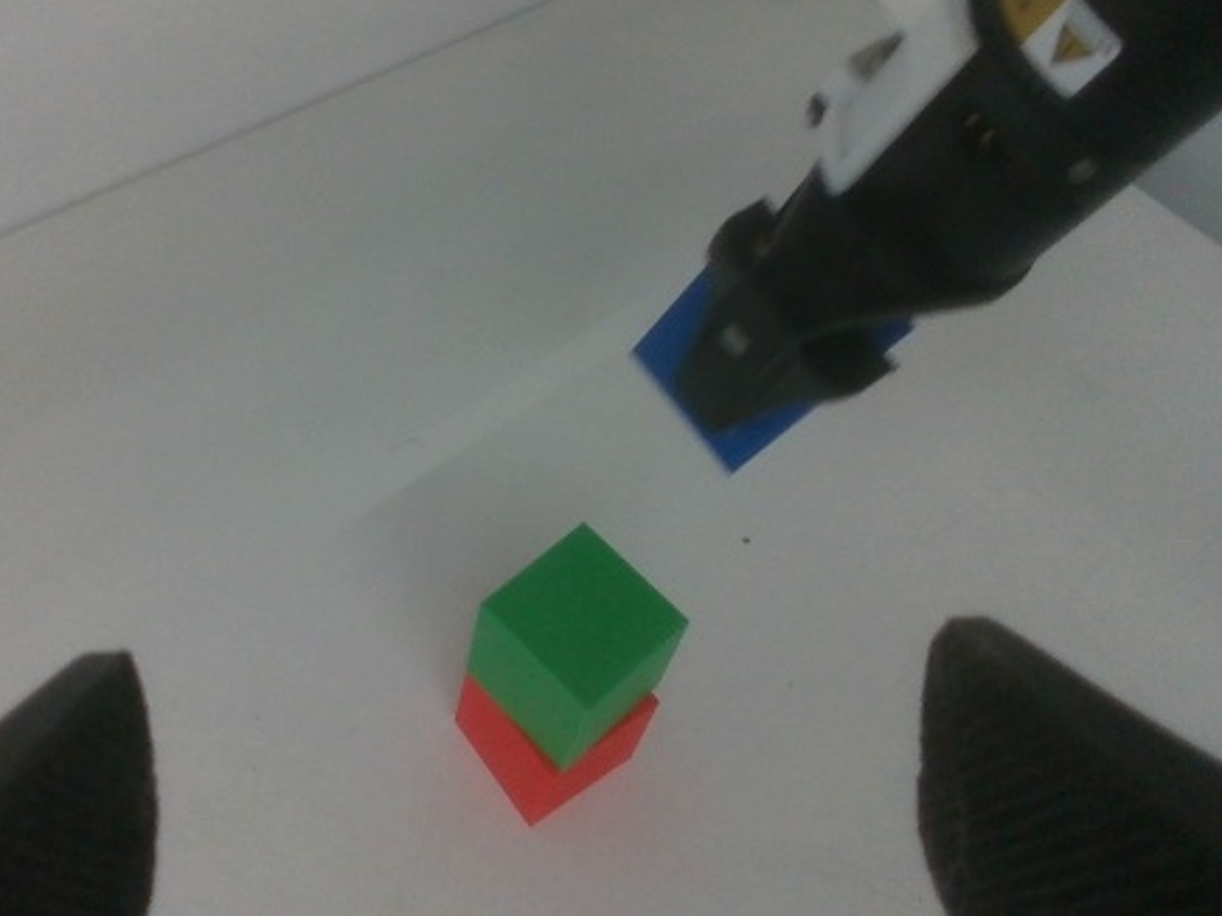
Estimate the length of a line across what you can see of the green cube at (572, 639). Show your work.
True span ≈ 6.6 cm
Edges: (504, 708), (639, 573)
Apparent span = √((639 − 504)² + (708 − 573)²) = 191 px
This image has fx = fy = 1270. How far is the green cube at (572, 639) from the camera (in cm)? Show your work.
Depth = focal length × true span / apparent span = 1270 × 6.6 / 191 = 43.9 cm
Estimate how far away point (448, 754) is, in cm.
48.6
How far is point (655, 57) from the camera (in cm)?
77.7
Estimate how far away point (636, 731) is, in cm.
46.2
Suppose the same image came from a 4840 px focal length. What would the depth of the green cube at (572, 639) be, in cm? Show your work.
Depth = focal length × true span / apparent span = 4840 × 6.6 / 191 = 167.2 cm
